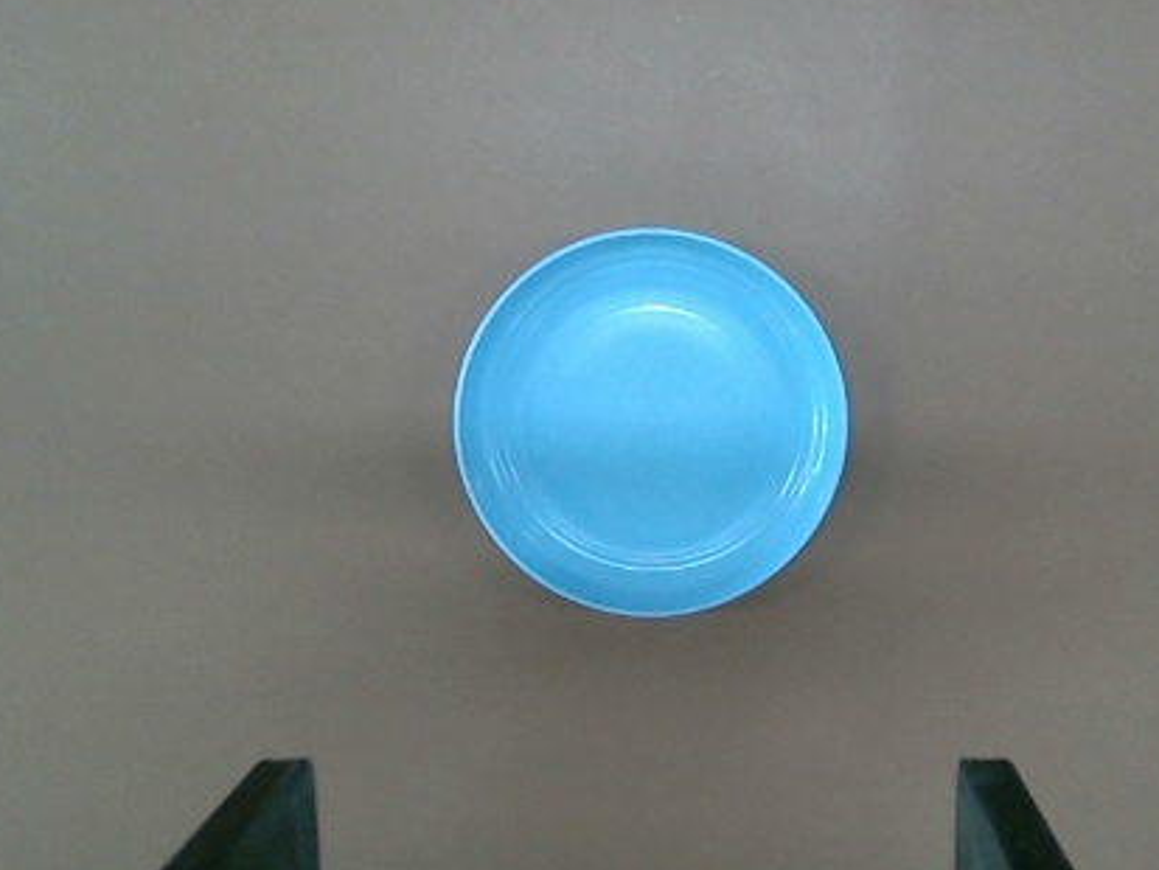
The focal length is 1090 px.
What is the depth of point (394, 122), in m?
0.55
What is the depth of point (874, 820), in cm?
59.7
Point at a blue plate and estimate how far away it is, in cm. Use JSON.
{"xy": [652, 402], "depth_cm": 56.0}
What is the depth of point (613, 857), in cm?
59.6
